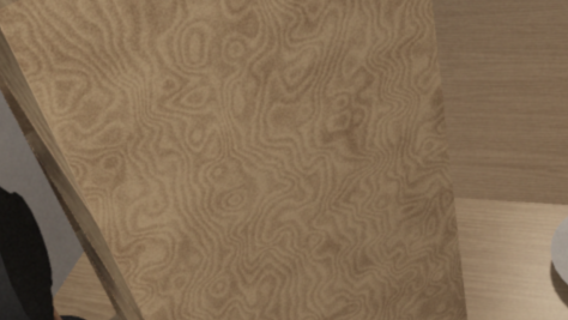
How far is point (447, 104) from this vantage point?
244.0 centimetres

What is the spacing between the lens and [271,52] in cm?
45.5

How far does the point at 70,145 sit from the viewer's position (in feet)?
1.367

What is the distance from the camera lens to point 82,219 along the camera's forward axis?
2.226 feet

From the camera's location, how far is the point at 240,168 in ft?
1.582

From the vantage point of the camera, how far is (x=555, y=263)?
88.4cm

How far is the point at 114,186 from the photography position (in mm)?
442
